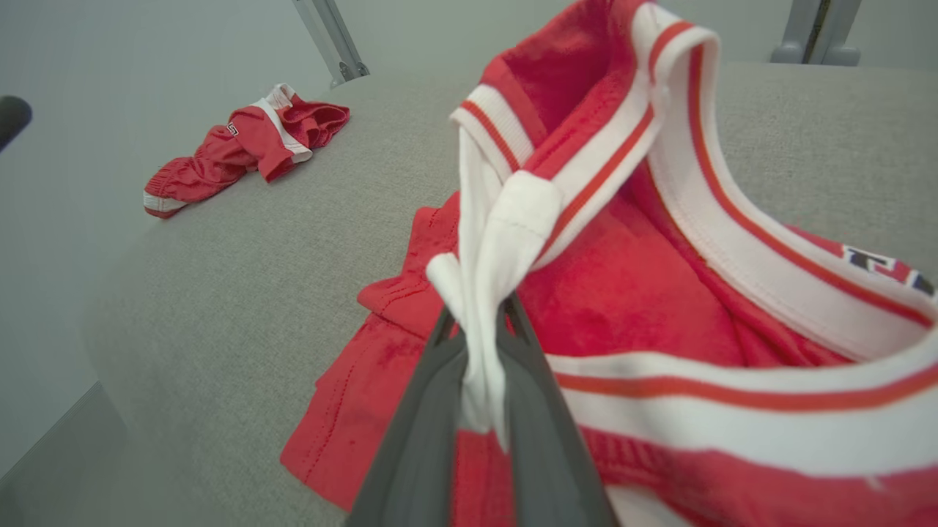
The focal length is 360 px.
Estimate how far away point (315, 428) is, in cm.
17.1
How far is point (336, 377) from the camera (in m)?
0.178
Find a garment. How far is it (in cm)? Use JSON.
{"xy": [272, 134], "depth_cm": 35.1}
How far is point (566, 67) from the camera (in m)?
0.115
